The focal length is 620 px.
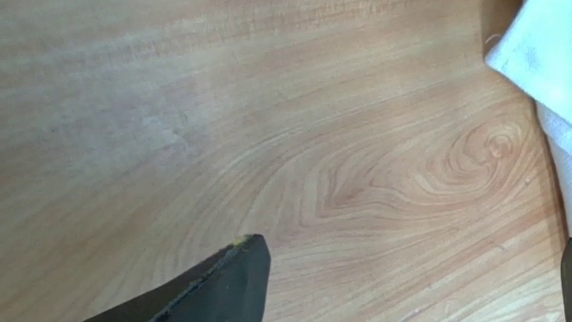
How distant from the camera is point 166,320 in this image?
0.321ft

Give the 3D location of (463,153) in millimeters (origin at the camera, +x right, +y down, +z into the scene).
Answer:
(70, -3, 235)

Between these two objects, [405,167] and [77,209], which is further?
[405,167]

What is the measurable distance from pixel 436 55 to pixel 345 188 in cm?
6.2

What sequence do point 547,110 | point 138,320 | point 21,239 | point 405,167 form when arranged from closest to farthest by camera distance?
point 138,320
point 21,239
point 405,167
point 547,110

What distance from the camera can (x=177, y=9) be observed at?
0.570 feet

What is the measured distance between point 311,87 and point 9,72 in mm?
81

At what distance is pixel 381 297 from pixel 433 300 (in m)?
0.03

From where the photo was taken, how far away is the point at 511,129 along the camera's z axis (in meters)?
0.25

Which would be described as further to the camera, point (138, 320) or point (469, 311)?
point (469, 311)

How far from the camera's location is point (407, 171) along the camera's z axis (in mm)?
220

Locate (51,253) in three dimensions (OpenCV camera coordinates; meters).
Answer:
(-0.055, 0.022, 0.163)

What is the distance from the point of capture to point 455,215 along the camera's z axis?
236 mm

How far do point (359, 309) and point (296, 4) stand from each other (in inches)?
4.10

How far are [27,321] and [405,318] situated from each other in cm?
12.5

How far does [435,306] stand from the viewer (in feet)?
0.77

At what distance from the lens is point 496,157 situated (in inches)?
9.67

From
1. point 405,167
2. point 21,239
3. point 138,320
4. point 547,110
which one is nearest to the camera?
point 138,320

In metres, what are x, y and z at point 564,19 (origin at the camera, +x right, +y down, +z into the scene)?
(0.106, -0.054, 0.220)

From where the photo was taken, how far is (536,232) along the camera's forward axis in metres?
0.26

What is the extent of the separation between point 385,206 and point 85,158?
0.10 m

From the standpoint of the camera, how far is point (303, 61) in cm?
19.5

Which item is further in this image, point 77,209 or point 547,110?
point 547,110
